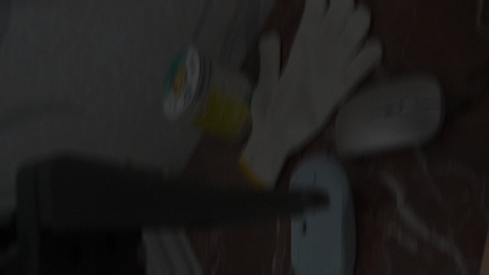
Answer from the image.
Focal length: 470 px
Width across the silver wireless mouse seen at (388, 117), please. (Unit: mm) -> 57
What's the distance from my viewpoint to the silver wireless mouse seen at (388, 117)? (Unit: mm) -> 395
